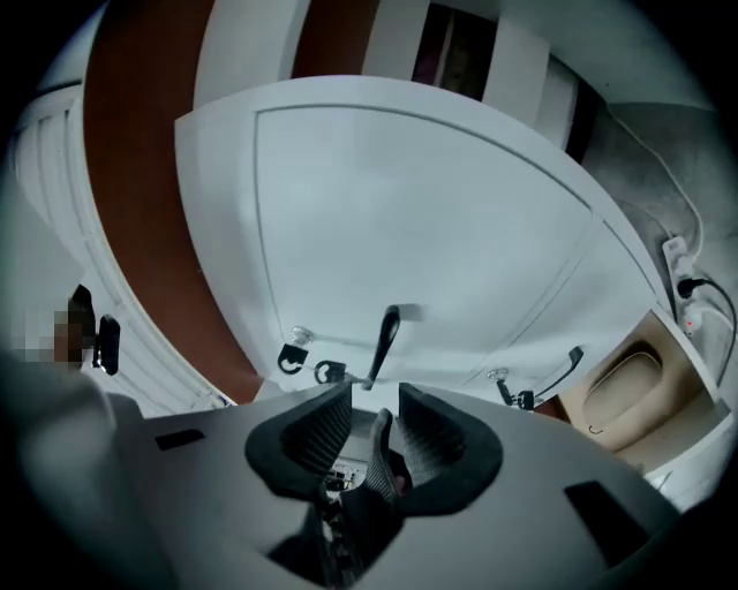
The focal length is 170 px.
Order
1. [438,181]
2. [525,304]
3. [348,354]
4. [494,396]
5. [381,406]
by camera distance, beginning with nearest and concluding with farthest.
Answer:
1. [438,181]
2. [525,304]
3. [348,354]
4. [494,396]
5. [381,406]

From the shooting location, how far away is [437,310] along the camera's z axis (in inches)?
4.04

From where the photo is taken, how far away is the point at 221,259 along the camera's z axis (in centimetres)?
10.8

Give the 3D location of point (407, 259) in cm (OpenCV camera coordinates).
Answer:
(1.8, -1.9, 8.6)

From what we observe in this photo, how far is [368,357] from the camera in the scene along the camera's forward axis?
0.146 metres

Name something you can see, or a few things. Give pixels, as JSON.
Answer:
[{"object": "open drawer", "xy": [629, 392]}]

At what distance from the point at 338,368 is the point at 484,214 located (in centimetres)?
14.0

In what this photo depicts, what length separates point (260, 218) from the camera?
0.084 metres

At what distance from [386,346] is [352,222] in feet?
0.242

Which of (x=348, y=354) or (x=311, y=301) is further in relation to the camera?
(x=348, y=354)

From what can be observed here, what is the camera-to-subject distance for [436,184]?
0.207 feet

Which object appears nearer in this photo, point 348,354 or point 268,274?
point 268,274

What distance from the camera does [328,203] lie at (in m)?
0.075

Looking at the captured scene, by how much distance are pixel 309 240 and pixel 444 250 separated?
0.229 feet

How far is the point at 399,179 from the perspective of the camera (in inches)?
2.53

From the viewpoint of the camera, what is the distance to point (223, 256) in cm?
10.5

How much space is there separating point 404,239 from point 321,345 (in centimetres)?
11.4

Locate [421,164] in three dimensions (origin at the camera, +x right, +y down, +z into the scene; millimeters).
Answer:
(20, -53, 59)
